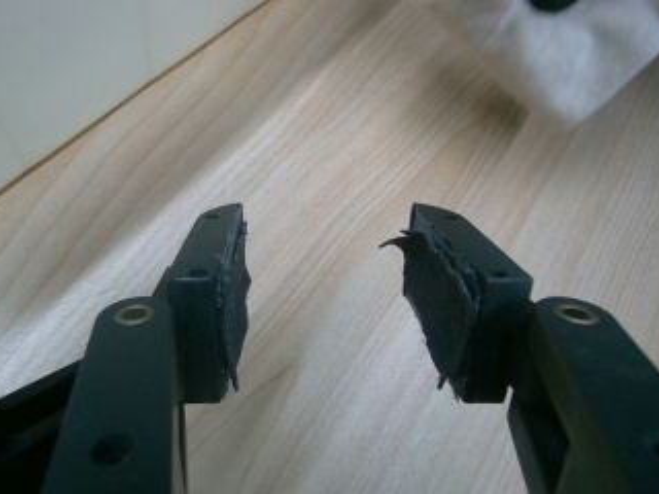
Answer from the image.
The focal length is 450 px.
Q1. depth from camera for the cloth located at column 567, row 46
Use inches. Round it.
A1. 7 in

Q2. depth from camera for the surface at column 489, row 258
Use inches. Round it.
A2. 3 in

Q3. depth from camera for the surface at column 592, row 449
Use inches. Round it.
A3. 2 in

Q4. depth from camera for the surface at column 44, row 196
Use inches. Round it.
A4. 6 in

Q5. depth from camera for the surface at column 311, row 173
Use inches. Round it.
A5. 7 in

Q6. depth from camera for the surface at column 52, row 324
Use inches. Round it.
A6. 5 in

